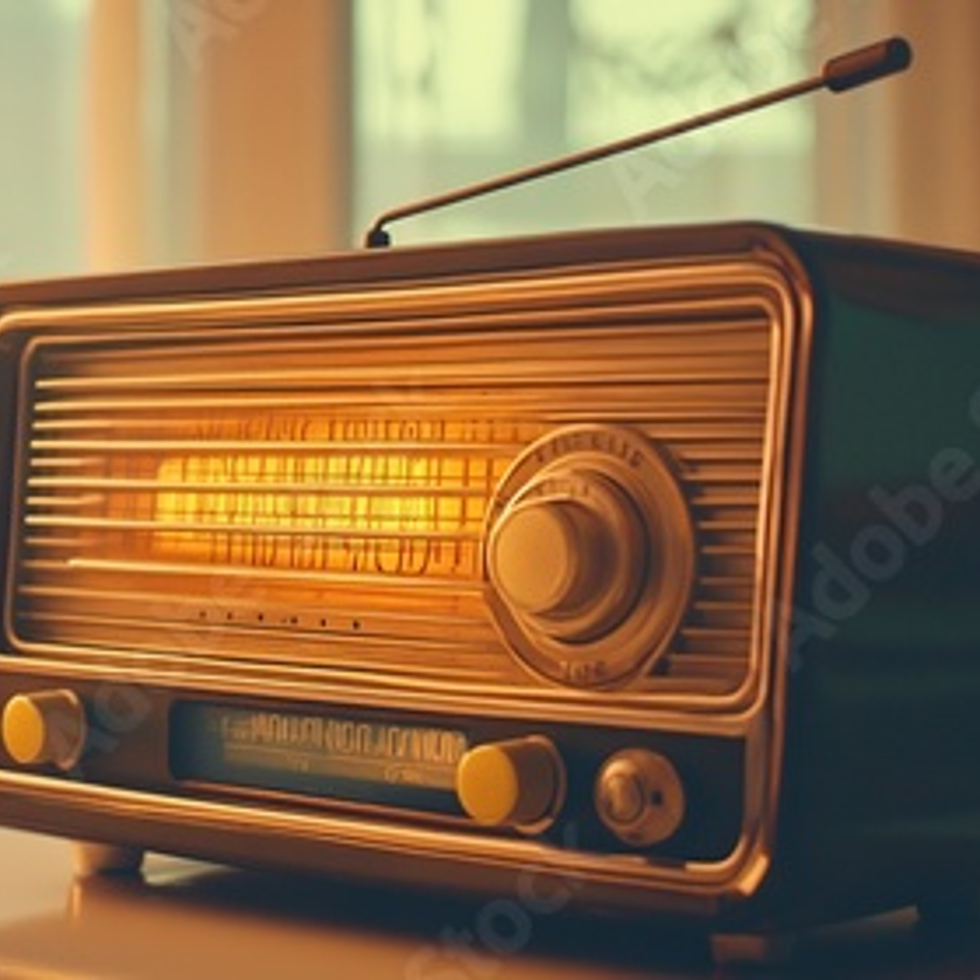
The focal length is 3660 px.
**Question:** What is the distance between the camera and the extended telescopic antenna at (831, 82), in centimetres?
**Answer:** Approx. 104.3 centimetres

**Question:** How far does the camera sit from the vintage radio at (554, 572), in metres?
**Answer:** Approx. 0.998 metres

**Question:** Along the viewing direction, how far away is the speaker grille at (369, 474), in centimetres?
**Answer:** Approx. 107.3 centimetres

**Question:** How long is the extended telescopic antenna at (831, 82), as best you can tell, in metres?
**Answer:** Approx. 0.163 metres

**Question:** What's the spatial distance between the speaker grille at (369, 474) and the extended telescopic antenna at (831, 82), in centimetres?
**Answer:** Approx. 17.5 centimetres

